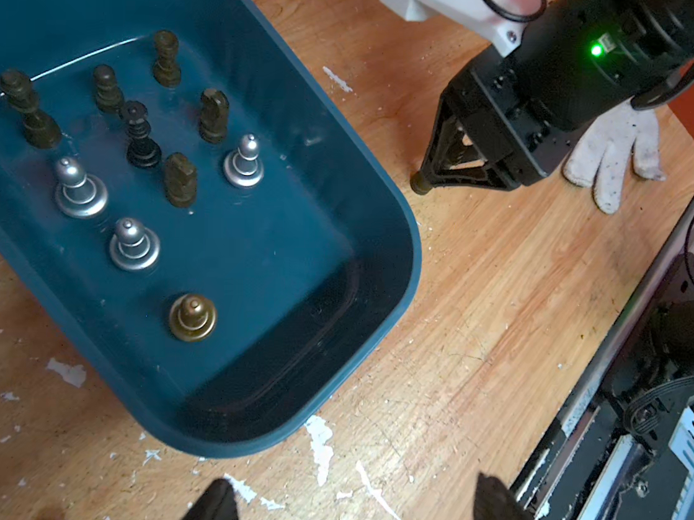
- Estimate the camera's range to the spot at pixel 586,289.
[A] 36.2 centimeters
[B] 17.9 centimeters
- A
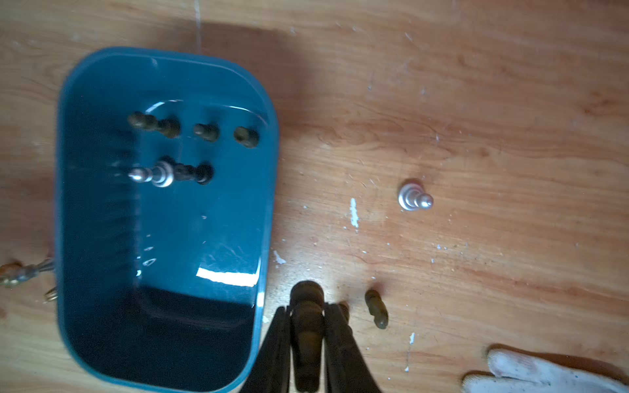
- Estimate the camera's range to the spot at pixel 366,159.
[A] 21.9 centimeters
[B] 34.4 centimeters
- A
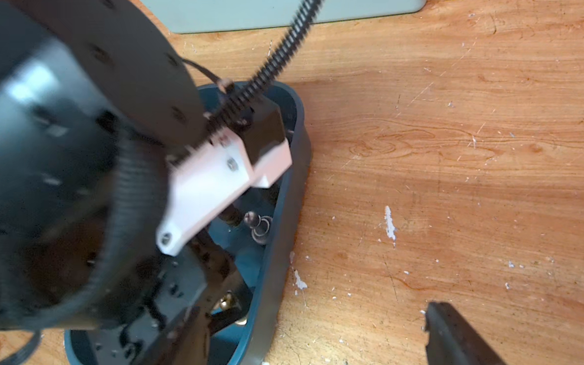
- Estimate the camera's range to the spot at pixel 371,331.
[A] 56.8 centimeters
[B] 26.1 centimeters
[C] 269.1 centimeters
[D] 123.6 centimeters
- B
